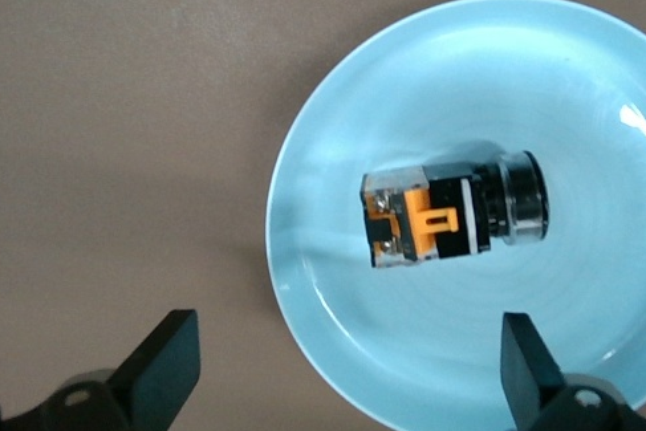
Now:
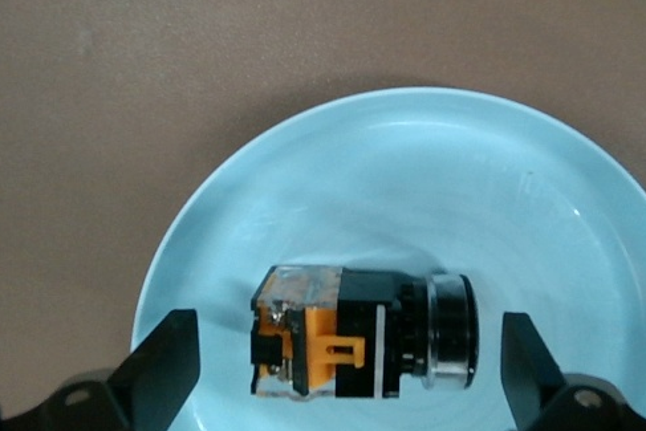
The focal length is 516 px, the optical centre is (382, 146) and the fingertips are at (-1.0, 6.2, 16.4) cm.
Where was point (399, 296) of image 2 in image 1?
[477, 172]
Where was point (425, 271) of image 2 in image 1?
[492, 155]
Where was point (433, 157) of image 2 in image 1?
[483, 59]
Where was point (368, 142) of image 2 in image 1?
[426, 56]
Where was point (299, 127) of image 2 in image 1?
[365, 55]
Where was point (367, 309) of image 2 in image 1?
[454, 184]
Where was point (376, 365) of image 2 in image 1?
[468, 226]
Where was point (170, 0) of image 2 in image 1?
out of view
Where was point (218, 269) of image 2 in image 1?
[322, 187]
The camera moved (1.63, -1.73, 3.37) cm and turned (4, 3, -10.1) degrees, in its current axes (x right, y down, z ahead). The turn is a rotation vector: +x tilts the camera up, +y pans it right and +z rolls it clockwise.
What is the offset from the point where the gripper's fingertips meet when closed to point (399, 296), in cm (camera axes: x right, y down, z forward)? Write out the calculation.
In image 1: (477, 172)
Lens distortion: small
Corrected for the turn = (477, 172) rotated by (-4, -3, 10.1) degrees = (441, 222)
Shift in y = 222 - 296 = -74 px
Pixels from centre = 222 - 146 = 76 px
Depth = (focal length · move down - pixels from centre · move ahead) / shift = (516 · (-1.73) - 76 · 3.37) / (-74) = (-892.68 - 256.12) / (-74) = -1148.8 / (-74) = 15.5 cm
Right of the camera = (x - centre x) · depth / focal length = (399 - 382) · 15.5 / 516 = 0.5 cm
Down from the camera = (y - centre y) · depth / focal length = (296 - 146) · 15.5 / 516 = 4.5 cm
Offset = (right, down, depth) - fingertips = (0.5, 4.5, 15.5) - (-1.0, 6.2, 16.4) = (1.5, -1.7, -0.9) cm
Would closing now pinch that exact spot? maybe
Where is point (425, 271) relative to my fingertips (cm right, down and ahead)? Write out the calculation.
In image 1: (492, 155)
Lens distortion: small
Corrected for the turn = (492, 155) rotated by (-4, -3, 10.1) degrees = (458, 207)
Shift in y = 207 - 271 = -64 px
Pixels from centre = 207 - 146 = 61 px
Depth = (focal length · move down - pixels from centre · move ahead) / shift = (516 · (-1.73) - 61 · 3.37) / (-64) = (-892.68 - 205.57) / (-64) = -1098.25 / (-64) = 17.2 cm
Right of the camera = (x - centre x) · depth / focal length = (425 - 382) · 17.2 / 516 = 1.4 cm
Down from the camera = (y - centre y) · depth / focal length = (271 - 146) · 17.2 / 516 = 4.2 cm
Offset = (right, down, depth) - fingertips = (1.4, 4.2, 17.2) - (-1.0, 6.2, 16.4) = (2.4, -2.0, 0.8) cm
Would closing now pinch that exact spot? no
